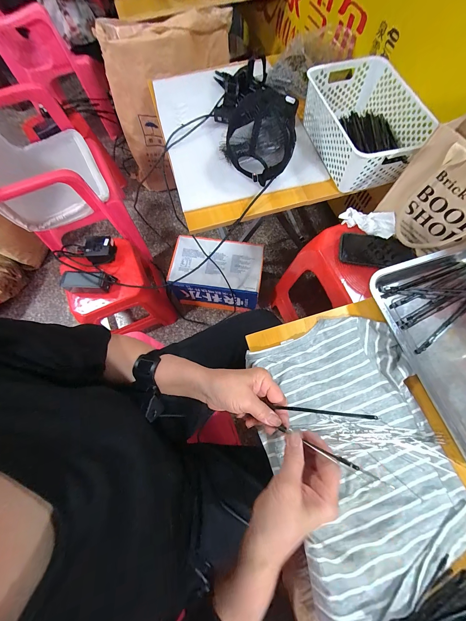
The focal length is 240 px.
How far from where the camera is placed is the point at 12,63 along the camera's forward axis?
1.041m

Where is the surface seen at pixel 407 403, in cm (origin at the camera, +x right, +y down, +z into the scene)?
(27.7, 14.8, 38.0)

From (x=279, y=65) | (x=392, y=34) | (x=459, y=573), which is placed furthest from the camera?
(x=279, y=65)

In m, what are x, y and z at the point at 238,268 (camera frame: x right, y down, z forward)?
(0.021, -0.153, 0.876)

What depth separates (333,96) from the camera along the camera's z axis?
0.641 m

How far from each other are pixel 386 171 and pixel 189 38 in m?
0.797

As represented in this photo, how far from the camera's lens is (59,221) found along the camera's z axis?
74.4 centimetres

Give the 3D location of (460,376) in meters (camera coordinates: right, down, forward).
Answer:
(0.378, 0.110, 0.396)

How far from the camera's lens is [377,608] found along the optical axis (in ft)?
0.986

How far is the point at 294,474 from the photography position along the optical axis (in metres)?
0.258

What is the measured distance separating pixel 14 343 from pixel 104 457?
0.137 meters

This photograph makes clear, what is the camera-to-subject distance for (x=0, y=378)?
7.89 inches

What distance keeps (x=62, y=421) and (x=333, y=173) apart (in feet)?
2.288

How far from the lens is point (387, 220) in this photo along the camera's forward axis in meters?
0.573

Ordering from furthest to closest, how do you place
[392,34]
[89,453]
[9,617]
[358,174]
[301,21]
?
[301,21], [392,34], [358,174], [89,453], [9,617]

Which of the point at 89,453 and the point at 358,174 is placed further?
the point at 358,174

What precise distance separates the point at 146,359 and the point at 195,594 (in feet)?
0.876

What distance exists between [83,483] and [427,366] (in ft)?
1.646

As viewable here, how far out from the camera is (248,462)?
464 mm

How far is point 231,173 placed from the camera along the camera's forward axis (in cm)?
60.1

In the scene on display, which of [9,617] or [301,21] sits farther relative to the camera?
[301,21]

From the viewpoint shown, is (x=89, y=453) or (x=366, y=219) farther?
(x=366, y=219)

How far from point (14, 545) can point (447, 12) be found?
5.694ft
